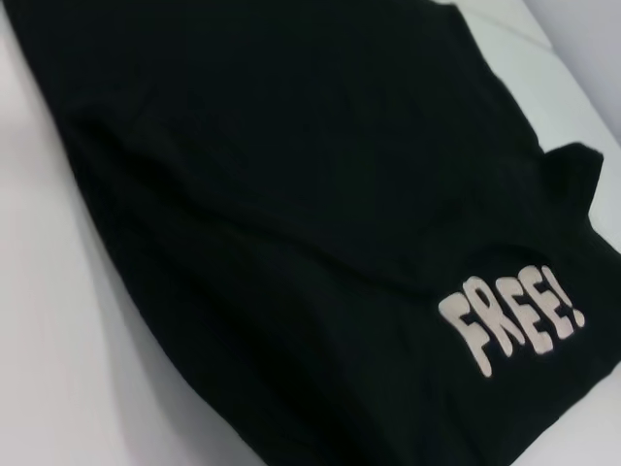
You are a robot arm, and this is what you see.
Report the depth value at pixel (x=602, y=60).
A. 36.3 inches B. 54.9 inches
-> A
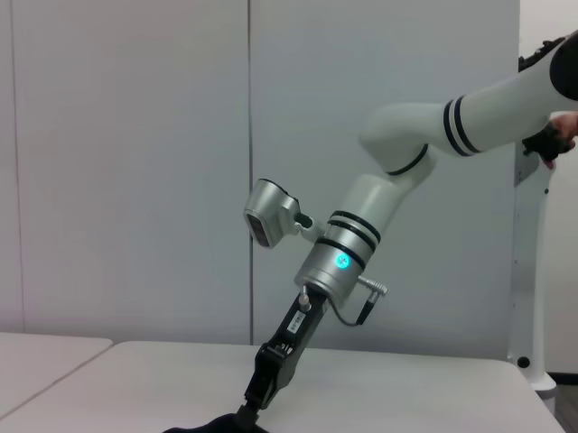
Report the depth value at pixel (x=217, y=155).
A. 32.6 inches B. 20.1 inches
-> A
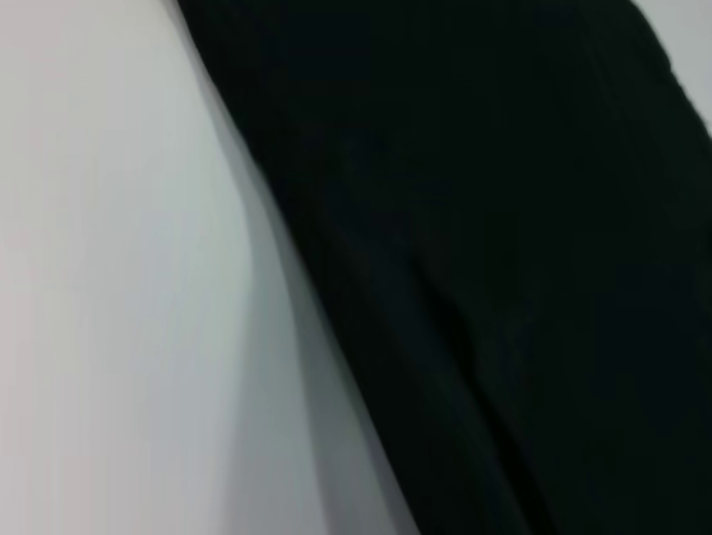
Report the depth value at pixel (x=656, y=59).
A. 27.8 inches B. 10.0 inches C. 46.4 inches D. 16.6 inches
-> A
